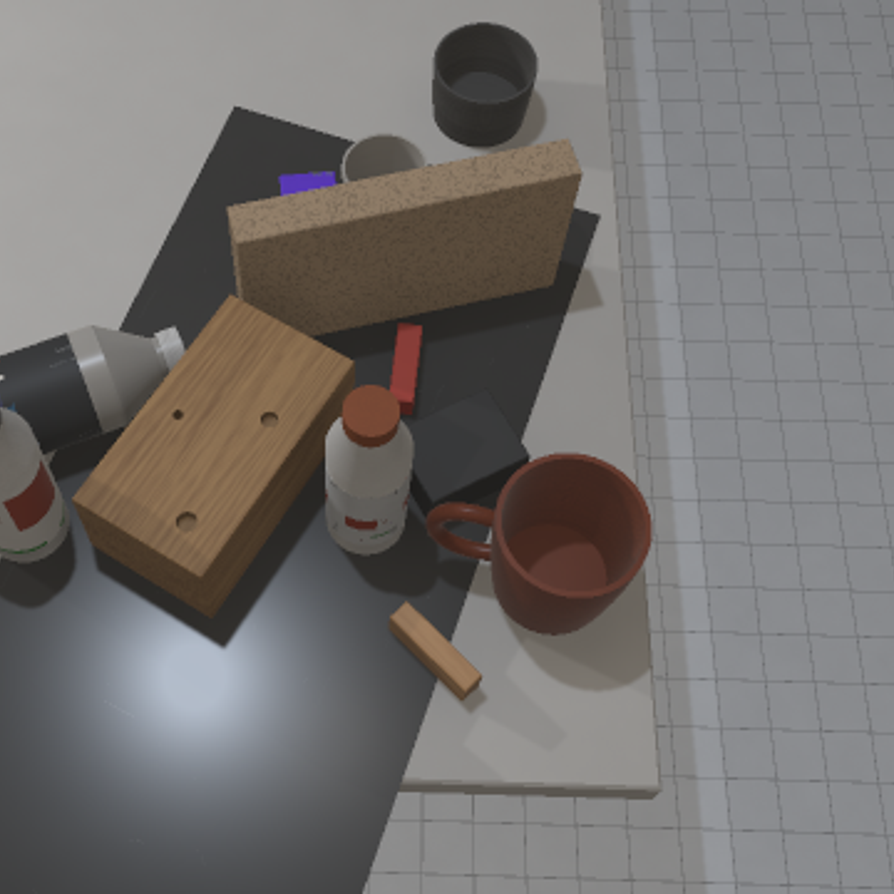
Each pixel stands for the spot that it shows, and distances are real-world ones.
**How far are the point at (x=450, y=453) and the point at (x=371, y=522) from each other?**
around 73 millimeters

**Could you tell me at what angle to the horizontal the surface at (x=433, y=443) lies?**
around 0°

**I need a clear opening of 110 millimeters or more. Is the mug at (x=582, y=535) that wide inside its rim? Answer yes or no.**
no

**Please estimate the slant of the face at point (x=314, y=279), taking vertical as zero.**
around 0°

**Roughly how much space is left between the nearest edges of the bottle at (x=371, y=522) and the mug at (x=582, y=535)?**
around 15 millimeters

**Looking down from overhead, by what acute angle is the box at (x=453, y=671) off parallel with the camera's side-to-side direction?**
around 45°

